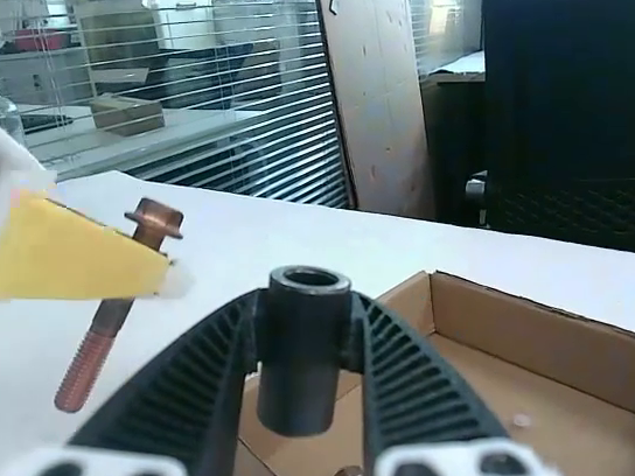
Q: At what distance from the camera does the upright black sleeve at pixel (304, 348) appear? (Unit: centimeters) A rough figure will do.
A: 12cm
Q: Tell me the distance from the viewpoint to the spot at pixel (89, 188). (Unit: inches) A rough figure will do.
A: 25in
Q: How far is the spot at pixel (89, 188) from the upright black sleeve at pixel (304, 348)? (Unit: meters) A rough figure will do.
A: 0.58m
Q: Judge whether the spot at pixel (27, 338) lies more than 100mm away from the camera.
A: yes
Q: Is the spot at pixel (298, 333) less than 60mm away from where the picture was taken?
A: no
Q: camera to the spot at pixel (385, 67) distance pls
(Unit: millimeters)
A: 1111mm
